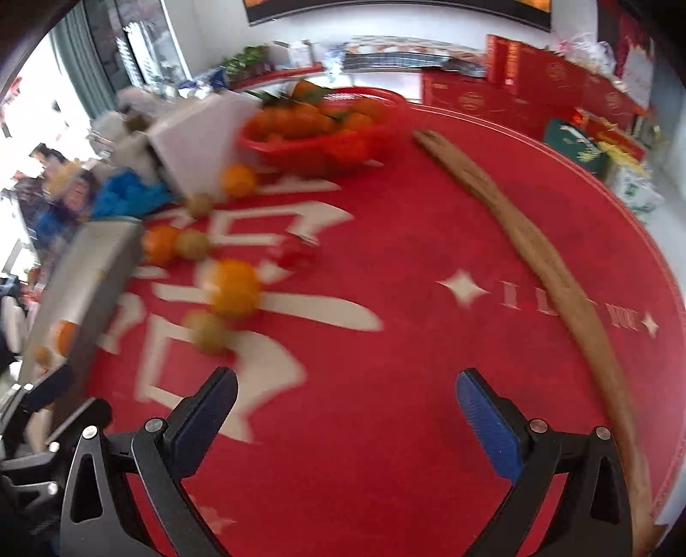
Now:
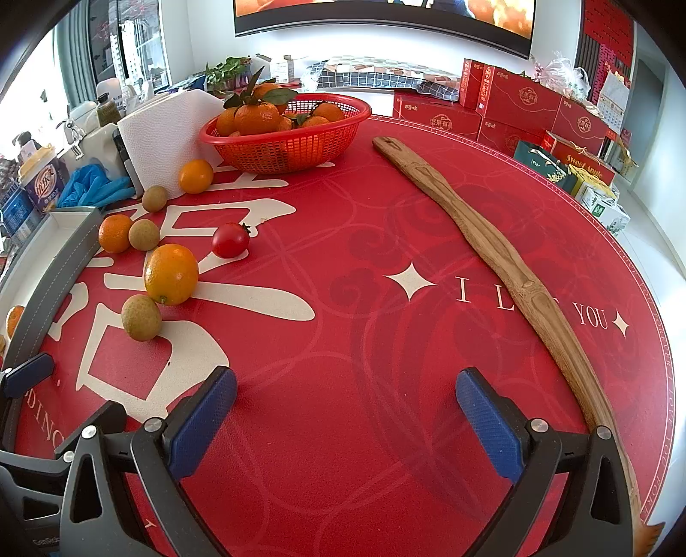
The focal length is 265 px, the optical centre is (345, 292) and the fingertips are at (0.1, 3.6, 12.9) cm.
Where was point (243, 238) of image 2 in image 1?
[302, 249]
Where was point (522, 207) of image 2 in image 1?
[559, 201]
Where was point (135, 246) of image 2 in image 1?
[186, 256]
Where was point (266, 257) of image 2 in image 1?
[325, 266]
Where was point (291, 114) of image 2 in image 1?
[328, 110]
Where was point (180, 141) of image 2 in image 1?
[217, 146]
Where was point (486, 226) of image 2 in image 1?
[530, 228]
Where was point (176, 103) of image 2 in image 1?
[208, 109]
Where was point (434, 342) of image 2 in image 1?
[485, 349]
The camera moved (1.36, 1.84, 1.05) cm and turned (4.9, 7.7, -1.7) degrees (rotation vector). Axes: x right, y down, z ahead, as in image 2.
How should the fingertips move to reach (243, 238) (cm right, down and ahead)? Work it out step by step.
Match in image 1: (302, 249)
Lens distortion: too large to triangulate
Estimated depth ≈ 14.8 cm
Right of the camera ≈ -6.1 cm
Down from the camera ≈ -3.2 cm
From the fingertips = (right, down, depth) - fingertips = (-6.1, -3.2, 14.8) - (0.1, 3.6, 12.9) = (-6.2, -6.8, 1.9) cm
Would closing now pinch that exact spot? no
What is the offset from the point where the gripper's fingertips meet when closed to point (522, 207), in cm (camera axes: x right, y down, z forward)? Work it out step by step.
Match in image 1: (559, 201)
Lens distortion: too large to triangulate
Estimated depth ≈ 20.0 cm
Right of the camera ≈ 16.7 cm
Down from the camera ≈ -8.0 cm
From the fingertips = (right, down, depth) - fingertips = (16.7, -8.0, 20.0) - (0.1, 3.6, 12.9) = (16.6, -11.6, 7.1) cm
Would closing now pinch that exact spot? no
